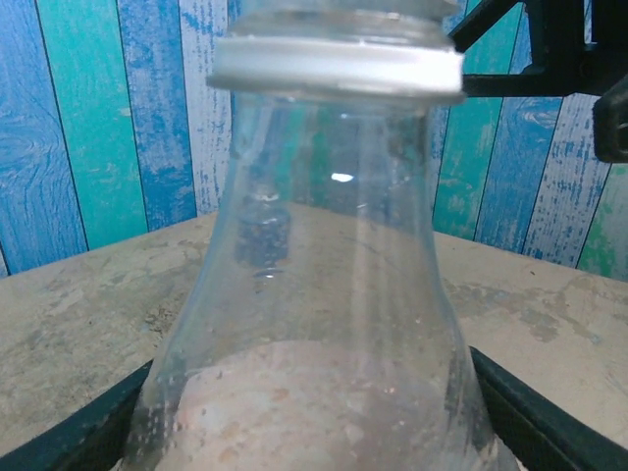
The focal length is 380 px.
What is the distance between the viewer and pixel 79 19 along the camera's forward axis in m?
0.47

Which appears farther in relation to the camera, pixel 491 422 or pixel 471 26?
pixel 471 26

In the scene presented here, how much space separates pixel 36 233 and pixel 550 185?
2.421ft

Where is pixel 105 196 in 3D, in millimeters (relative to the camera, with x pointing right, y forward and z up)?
(-302, 546, 56)

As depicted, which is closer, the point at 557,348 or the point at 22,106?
the point at 557,348

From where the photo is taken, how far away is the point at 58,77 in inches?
18.28

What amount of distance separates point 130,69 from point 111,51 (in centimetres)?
3.1

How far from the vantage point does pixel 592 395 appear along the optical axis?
0.33 metres

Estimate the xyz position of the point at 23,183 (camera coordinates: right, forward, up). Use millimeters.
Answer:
(-356, 461, 63)

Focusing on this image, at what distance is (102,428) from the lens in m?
0.07

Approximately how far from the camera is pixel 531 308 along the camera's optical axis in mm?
449

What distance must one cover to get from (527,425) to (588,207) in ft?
2.08

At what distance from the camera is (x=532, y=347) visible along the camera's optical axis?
15.08 inches

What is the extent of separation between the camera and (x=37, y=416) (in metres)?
0.28

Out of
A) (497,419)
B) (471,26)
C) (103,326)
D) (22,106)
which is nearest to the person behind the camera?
(497,419)

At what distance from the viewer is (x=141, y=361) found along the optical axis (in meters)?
0.34

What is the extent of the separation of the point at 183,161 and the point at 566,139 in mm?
601

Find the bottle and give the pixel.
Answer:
(333,295)
